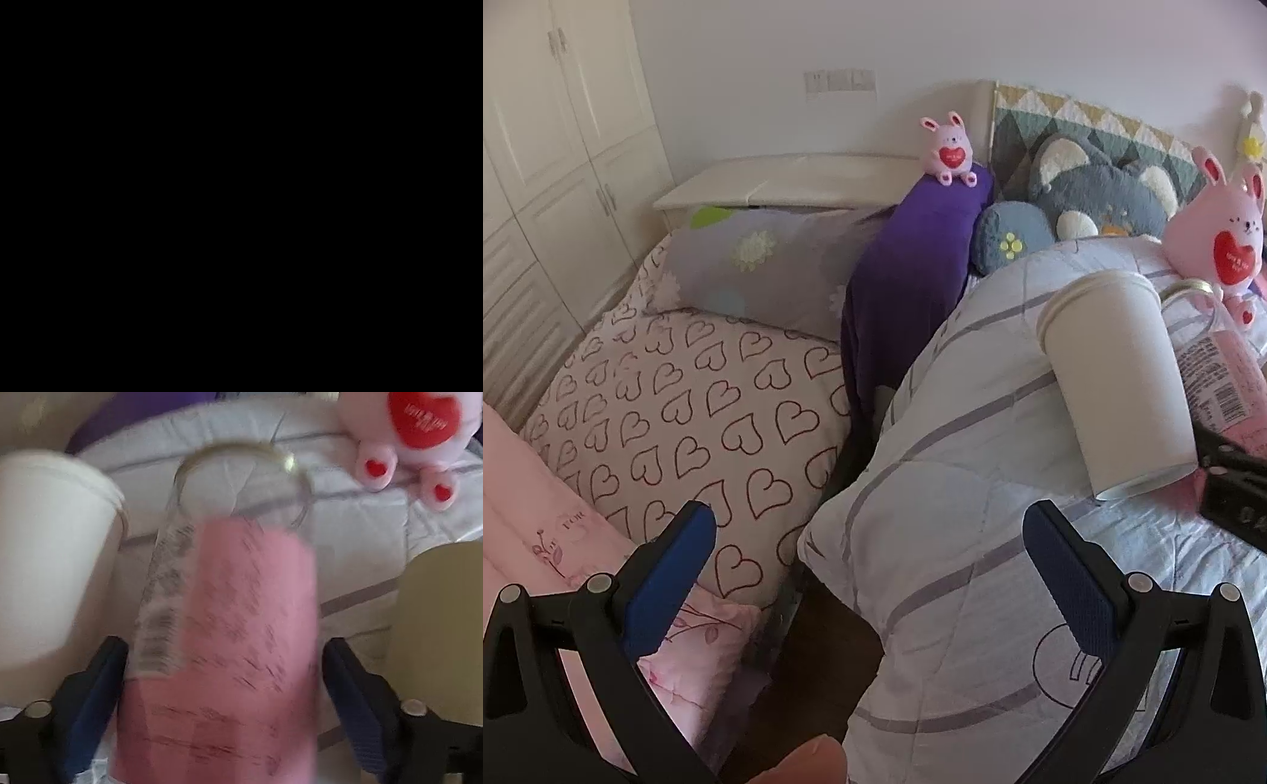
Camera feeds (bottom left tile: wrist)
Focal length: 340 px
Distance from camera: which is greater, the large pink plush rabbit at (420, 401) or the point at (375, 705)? That's the large pink plush rabbit at (420, 401).
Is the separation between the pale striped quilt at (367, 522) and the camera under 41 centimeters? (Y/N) Y
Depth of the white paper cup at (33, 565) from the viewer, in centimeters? The depth is 10.1 centimeters.
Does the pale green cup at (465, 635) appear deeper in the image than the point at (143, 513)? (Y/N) N
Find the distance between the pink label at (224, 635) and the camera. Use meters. Roughly 0.092 meters from the viewpoint.
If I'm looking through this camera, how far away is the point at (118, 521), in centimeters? I'd estimate 13.5 centimeters.
